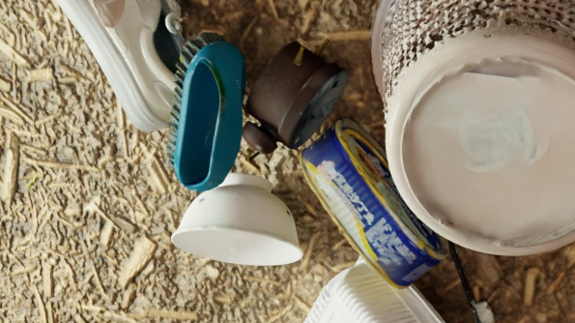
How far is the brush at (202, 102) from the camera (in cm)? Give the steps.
Edge pixels: (216, 33), (197, 192)
Actual size across the view ≈ 13.4 cm
Apparent size = √((216 − 197)² + (192 − 33)²) = 160 px
Focal length ≈ 890 px
Depth = focal length × actual size ÷ apparent size = 890 × 13.4 ÷ 160 = 74.5 cm
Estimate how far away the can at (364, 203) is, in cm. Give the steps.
Edge pixels: (320, 134), (423, 275)
Actual size across the view ≈ 14.8 cm
Apparent size = √((423 − 320)² + (275 − 134)²) = 175 px
Depth = focal length × actual size ÷ apparent size = 890 × 14.8 ÷ 175 = 75.3 cm
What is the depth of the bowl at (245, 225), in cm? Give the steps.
Edge pixels: (171, 238), (298, 239)
Actual size across the view ≈ 11.6 cm
Apparent size = √((298 − 171)² + (239 − 238)²) = 127 px
Depth = focal length × actual size ÷ apparent size = 890 × 11.6 ÷ 127 = 81.3 cm
